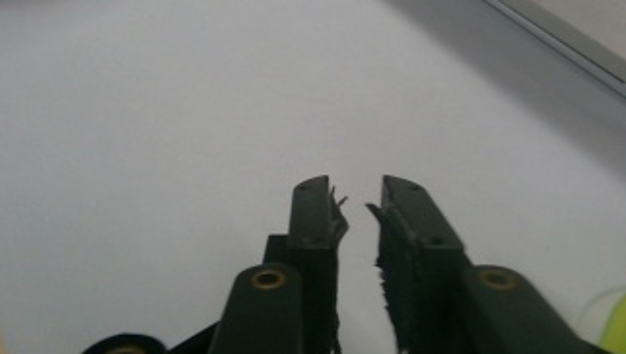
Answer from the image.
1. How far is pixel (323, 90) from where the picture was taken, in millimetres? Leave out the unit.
208
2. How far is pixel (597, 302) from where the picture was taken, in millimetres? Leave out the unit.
150
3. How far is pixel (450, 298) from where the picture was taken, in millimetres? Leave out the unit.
74
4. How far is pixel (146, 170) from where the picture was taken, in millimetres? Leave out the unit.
191
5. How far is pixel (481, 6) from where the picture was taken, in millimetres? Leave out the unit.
230
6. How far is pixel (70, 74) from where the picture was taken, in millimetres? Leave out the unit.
222
